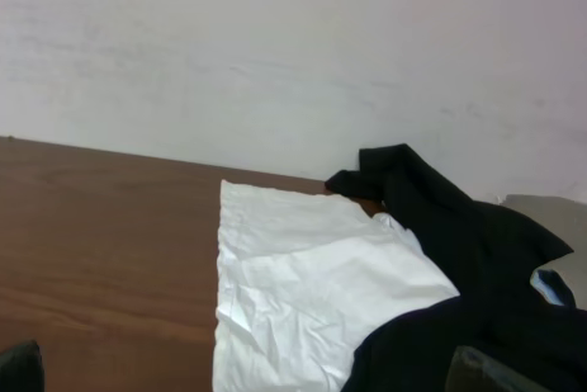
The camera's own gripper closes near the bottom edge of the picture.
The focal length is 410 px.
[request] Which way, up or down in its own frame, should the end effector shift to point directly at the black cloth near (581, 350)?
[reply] down
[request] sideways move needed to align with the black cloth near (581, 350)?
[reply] right: 24.1 centimetres
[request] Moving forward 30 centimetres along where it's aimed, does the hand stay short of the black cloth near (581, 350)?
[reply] no
